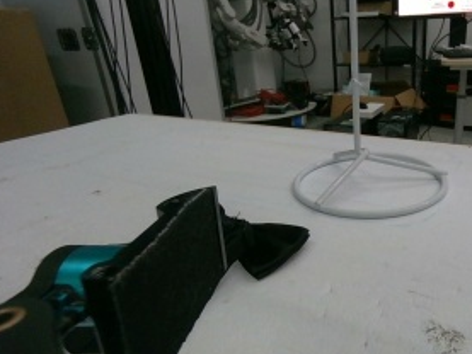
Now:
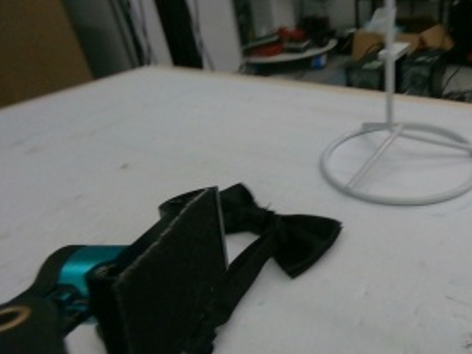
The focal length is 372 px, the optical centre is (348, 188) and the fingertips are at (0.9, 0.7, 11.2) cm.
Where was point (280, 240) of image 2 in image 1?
[247, 244]
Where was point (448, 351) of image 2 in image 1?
[409, 335]
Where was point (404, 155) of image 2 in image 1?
[372, 179]
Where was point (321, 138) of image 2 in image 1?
[294, 167]
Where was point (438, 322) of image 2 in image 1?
[400, 312]
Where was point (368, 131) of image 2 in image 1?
[340, 161]
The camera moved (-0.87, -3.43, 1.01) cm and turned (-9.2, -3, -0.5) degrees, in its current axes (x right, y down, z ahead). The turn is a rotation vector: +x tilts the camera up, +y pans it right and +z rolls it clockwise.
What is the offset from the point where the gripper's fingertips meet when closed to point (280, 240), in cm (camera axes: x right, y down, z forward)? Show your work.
In image 1: (247, 244)
Lens distortion: small
Corrected for the turn = (247, 244) rotated by (9.2, 3, 0.5) degrees = (268, 183)
Parallax in y = 183 - 240 = -57 px
Pixels from centre = 183 - 188 = -5 px
Depth = (focal length * move down - pixels from centre * move ahead) / parallax = (372 * (-3.43) - (-5) * 1.01) / (-57) = (-1275.96 - (-5.05)) / (-57) = -1270.91 / (-57) = 22.3 cm
Right of the camera = (x - centre x) * depth / focal length = (280 - 348) * 22.3 / 372 = -4.1 cm
Down from the camera = (y - centre y) * depth / focal length = (240 - 188) * 22.3 / 372 = 3.1 cm
From the fingertips = (right, down, depth) - fingertips = (-4.1, 3.1, 22.3) - (0.9, 0.7, 11.2) = (-5.0, 2.4, 11.1) cm
Between the fingers? no
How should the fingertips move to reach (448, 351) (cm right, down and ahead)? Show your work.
In image 1: (409, 335)
Lens distortion: small
Corrected for the turn = (409, 335) rotated by (9.2, 3, 0.5) degrees = (425, 271)
Parallax in y = 271 - 351 = -80 px
Pixels from centre = 271 - 188 = 83 px
Depth = (focal length * move down - pixels from centre * move ahead) / parallax = (372 * (-3.43) - 83 * 1.01) / (-80) = (-1275.96 - 83.83) / (-80) = -1359.79 / (-80) = 17.0 cm
Right of the camera = (x - centre x) * depth / focal length = (448 - 348) * 17.0 / 372 = 4.6 cm
Down from the camera = (y - centre y) * depth / focal length = (351 - 188) * 17.0 / 372 = 7.4 cm
From the fingertips = (right, down, depth) - fingertips = (4.6, 7.4, 17.0) - (0.9, 0.7, 11.2) = (3.7, 6.7, 5.8) cm
Between the fingers? no
